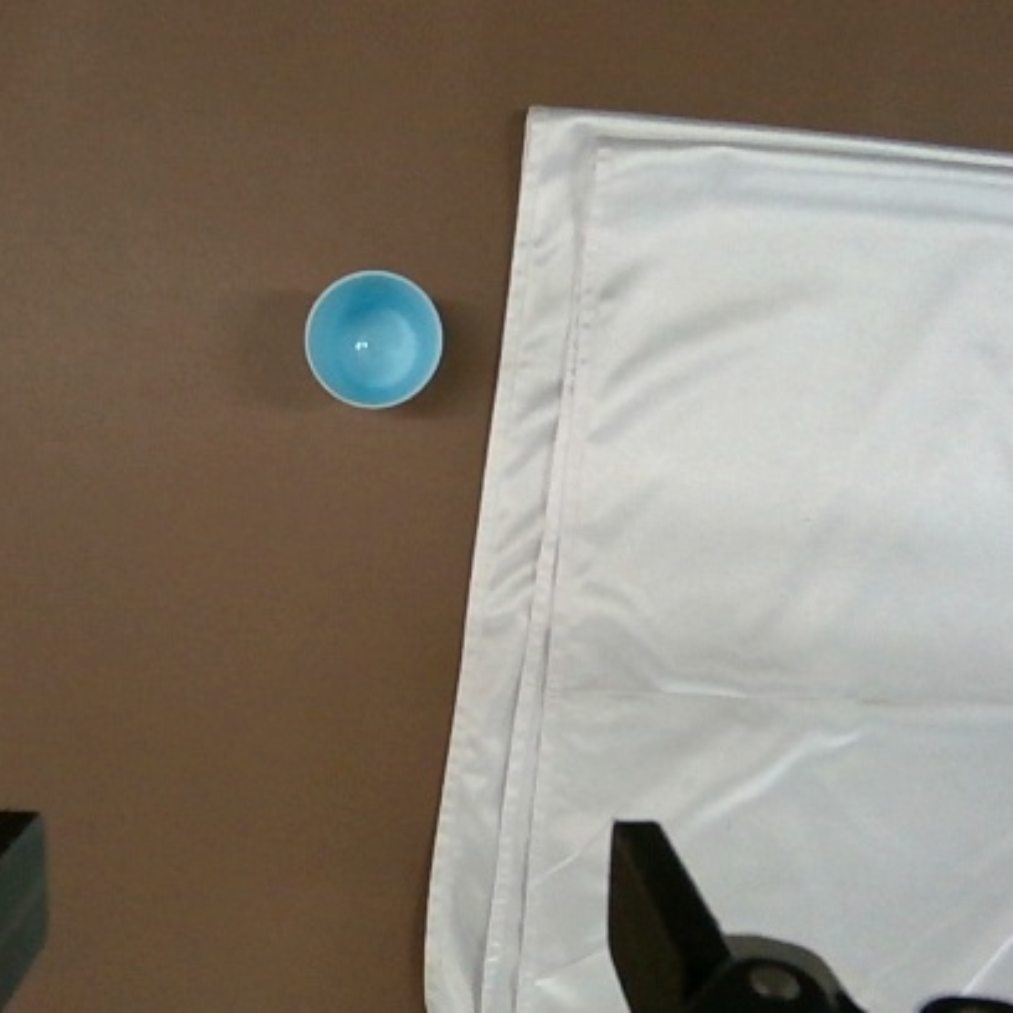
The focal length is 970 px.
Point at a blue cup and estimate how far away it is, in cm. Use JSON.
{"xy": [373, 328], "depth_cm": 61.5}
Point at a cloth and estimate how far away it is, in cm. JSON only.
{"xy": [825, 569], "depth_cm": 63.1}
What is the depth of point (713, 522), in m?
0.628
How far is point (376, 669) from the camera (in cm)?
64.1
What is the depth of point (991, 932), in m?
0.655
